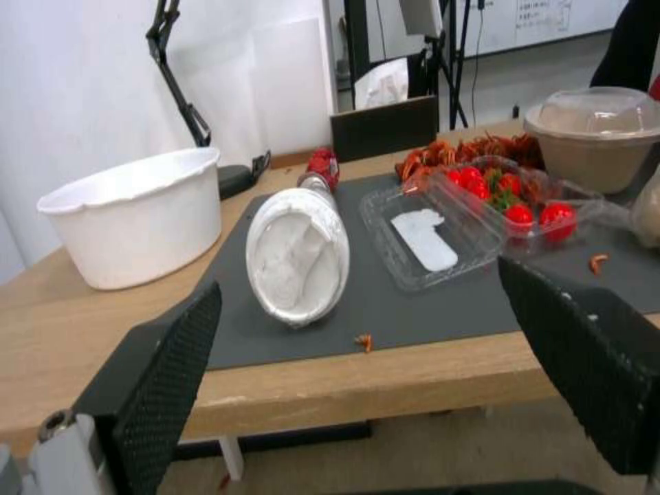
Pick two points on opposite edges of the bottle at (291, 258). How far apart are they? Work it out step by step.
Physical size ≈ 8.7 cm
Edges: (246, 266), (349, 249)
Size in pixels = √((349 - 246)² + (266 - 249)²) = 104 px
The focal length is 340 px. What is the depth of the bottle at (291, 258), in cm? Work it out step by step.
Depth = focal length · physical size / size in pixels = 340 · 8.7 / 104 = 28.4 cm
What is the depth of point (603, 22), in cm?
228.4
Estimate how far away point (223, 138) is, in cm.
83.3
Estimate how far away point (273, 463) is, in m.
1.132
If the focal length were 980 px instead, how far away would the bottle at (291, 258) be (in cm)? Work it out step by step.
Depth = focal length · physical size / size in pixels = 980 · 8.7 / 104 = 82.0 cm
